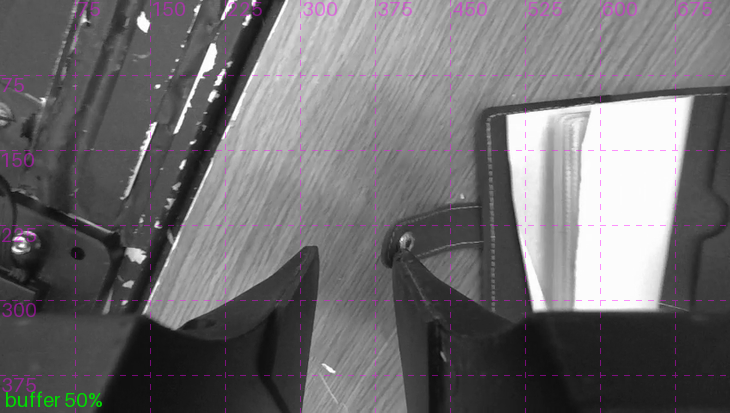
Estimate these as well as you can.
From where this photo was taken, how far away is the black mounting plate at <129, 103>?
15.7 cm
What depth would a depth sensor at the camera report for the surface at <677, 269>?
17.0 cm
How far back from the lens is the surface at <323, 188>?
16.9 cm
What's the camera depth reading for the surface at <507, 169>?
16.5 cm
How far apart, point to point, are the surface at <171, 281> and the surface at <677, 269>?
23.8 cm
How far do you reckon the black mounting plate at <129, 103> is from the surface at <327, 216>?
9.7 cm
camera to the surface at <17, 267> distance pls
16.7 cm
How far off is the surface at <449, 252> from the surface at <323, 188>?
6.7 cm
